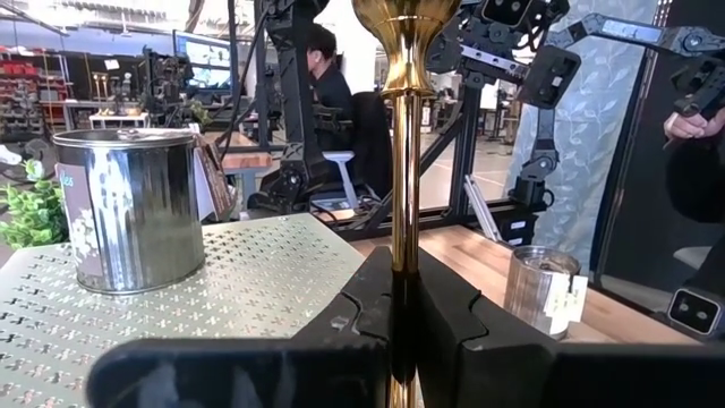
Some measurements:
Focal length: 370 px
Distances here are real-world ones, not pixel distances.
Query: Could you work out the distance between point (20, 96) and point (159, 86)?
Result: 377 cm
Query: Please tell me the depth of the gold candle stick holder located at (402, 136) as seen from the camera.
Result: 9 cm
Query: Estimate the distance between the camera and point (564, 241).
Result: 257 cm
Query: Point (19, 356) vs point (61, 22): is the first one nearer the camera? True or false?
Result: true
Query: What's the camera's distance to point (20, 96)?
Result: 401 cm
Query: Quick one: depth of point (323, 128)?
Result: 170 cm
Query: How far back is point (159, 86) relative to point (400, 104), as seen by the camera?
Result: 156 cm
